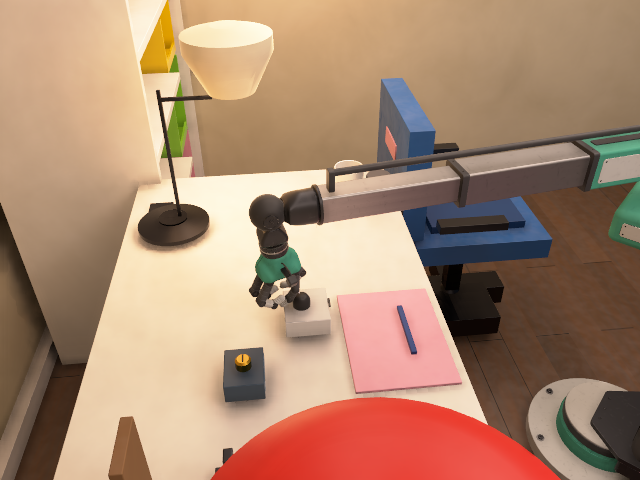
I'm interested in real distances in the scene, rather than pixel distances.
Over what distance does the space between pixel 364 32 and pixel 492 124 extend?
897mm

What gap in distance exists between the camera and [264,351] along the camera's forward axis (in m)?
1.281

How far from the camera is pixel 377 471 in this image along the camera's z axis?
352 mm

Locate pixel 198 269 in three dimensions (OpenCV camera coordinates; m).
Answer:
(-0.315, 0.077, 1.521)

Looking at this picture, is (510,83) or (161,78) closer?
(161,78)

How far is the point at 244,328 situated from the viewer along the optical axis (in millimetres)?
1340

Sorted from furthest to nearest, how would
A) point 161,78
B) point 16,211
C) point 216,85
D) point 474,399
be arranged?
point 161,78 > point 16,211 > point 216,85 > point 474,399

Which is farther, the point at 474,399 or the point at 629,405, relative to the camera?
the point at 629,405

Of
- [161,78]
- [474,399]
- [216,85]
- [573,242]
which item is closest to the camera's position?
[474,399]

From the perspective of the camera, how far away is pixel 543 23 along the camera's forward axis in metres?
2.920

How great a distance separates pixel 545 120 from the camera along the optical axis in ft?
10.608

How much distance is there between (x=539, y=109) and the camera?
319.1 centimetres

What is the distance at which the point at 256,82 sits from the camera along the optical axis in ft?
4.627

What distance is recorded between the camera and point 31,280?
205.2 cm

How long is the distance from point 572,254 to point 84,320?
2.221 m

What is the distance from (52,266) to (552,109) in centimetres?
261.5

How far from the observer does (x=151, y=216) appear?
1.676m

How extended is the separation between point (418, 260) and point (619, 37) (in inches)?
87.69

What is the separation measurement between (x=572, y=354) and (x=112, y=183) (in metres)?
1.832

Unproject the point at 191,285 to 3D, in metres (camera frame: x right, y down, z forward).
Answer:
(-0.322, 0.114, 1.468)

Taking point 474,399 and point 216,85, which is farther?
point 216,85

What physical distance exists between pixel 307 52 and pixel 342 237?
1.551m

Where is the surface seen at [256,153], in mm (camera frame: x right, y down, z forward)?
(-343, -467, 3162)
